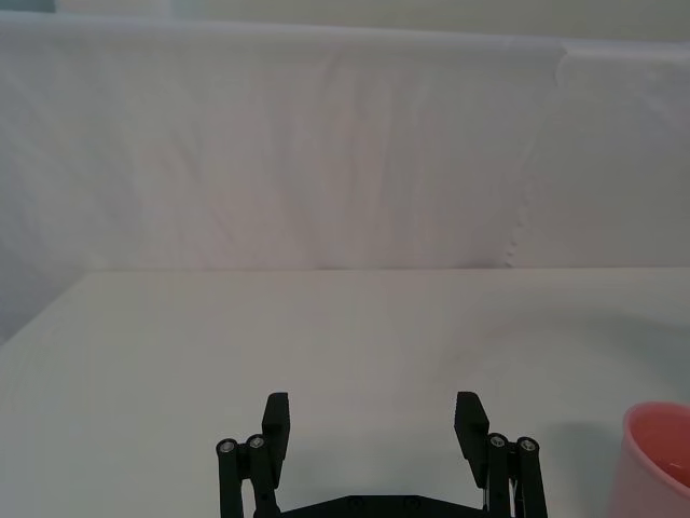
the surface at (179, 486) distance from viewpoint - 288mm
which nearer the surface at (160, 436) vs the surface at (289, 139) - the surface at (160, 436)
the surface at (279, 270) z-depth - 597mm
